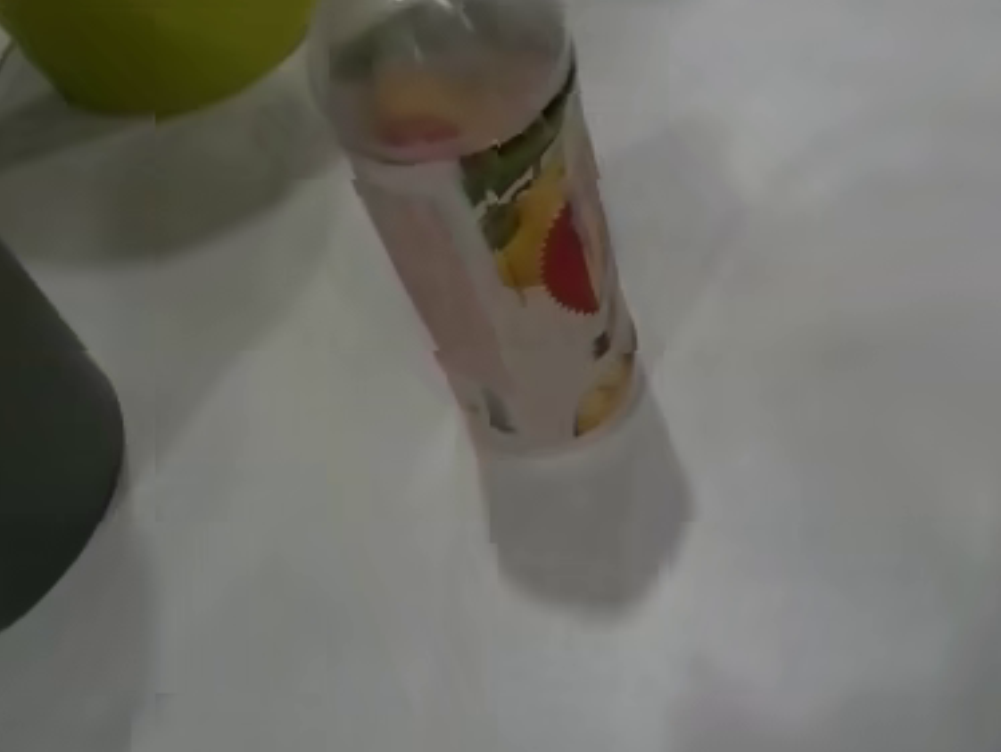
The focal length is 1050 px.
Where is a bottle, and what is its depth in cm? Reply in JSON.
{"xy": [483, 164], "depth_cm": 26.2}
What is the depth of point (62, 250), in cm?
46.7
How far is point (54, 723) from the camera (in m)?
0.35
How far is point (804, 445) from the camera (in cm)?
36.5
